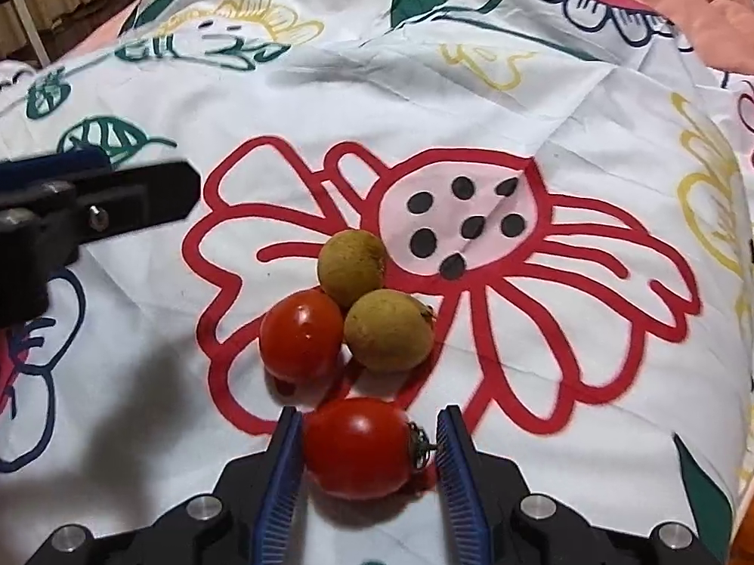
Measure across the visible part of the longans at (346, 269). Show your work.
Actual size ≈ 2.6 cm
Edges: (320, 287), (383, 244)
Apparent size = √((383 - 320)² + (287 - 244)²) = 76 px
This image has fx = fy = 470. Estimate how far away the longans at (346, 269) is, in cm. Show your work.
Distance = focal length × actual size / apparent size = 470 × 2.6 / 76 = 16.1 cm
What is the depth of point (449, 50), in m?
0.229
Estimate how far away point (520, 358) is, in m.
0.147
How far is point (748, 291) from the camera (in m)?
0.169
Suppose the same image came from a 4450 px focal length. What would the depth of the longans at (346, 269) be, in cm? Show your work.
Distance = focal length × actual size / apparent size = 4450 × 2.6 / 76 = 152.2 cm
